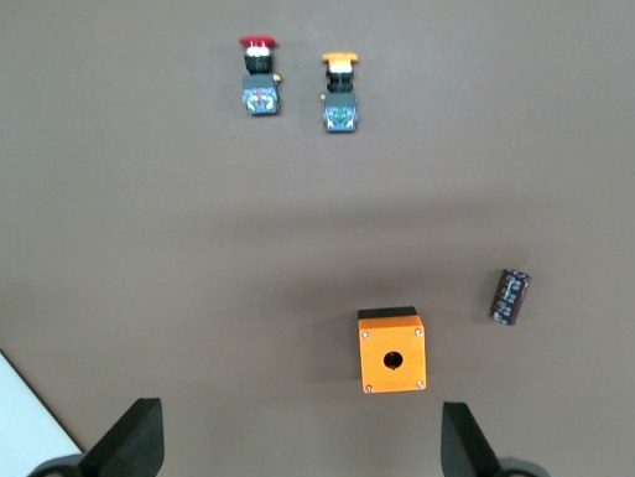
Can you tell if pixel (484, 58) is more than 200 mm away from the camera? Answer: yes
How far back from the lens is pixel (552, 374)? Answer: about 597 mm
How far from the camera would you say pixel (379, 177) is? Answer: about 552 mm
